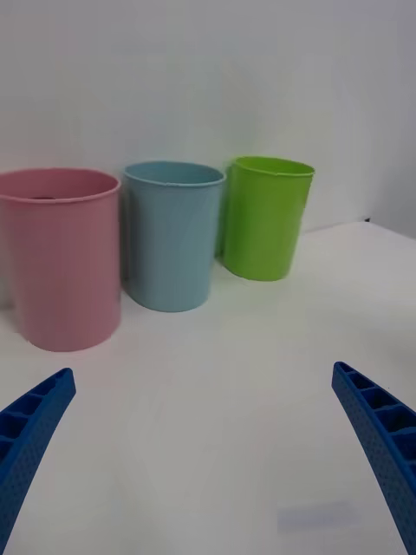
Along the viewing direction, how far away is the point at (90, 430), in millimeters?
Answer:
The depth is 380 millimeters.
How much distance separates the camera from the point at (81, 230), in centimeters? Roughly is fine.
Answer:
I'd estimate 41 centimeters.
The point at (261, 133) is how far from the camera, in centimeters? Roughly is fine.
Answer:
That's 70 centimeters.
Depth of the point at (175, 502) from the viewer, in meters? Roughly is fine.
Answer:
Maybe 0.32 meters.
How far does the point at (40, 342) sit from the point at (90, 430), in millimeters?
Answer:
Just about 165 millimeters.
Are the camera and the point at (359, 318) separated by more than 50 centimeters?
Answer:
Yes.
